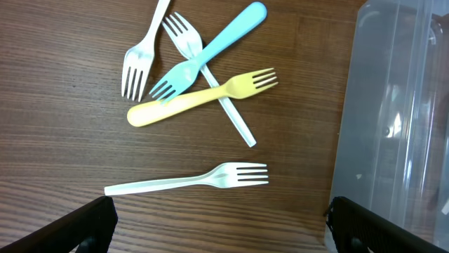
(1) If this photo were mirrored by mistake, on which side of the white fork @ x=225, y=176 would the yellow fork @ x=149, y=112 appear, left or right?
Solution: right
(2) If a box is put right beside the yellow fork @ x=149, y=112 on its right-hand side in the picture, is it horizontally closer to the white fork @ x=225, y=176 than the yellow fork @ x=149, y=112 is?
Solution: yes
